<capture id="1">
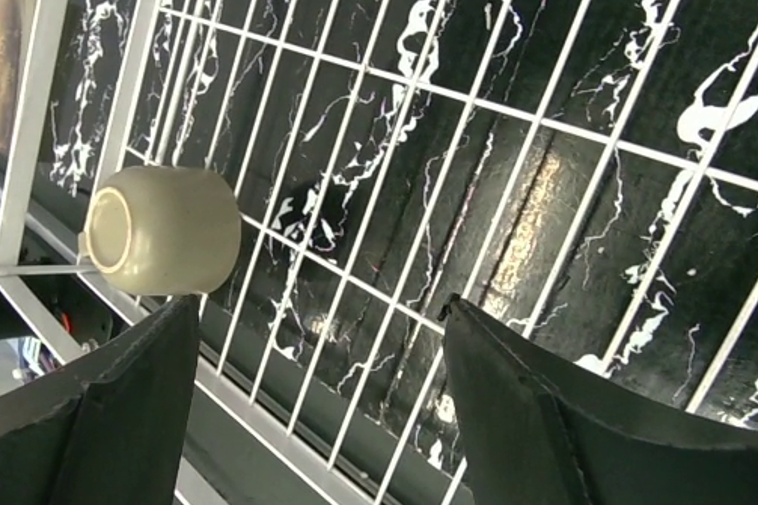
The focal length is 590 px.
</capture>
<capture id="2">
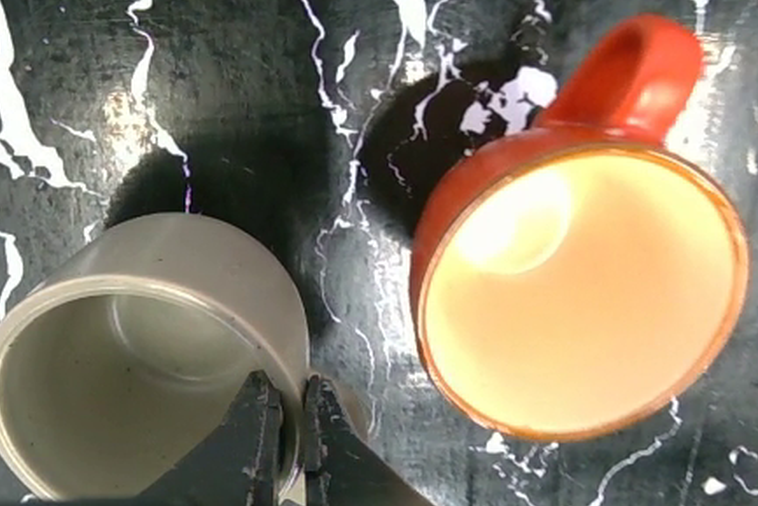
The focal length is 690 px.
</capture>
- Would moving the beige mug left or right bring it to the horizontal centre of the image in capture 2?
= right
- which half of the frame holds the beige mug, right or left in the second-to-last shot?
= left
